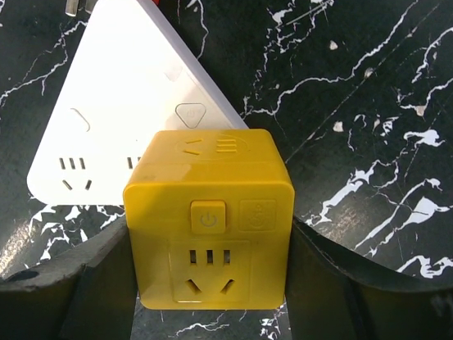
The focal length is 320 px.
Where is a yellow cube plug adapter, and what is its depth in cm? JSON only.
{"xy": [210, 193], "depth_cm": 10.9}
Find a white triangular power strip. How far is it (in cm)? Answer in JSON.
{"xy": [135, 84], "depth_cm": 16.2}
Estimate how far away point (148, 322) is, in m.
0.252
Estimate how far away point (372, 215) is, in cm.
21.3
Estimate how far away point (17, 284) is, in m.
0.064
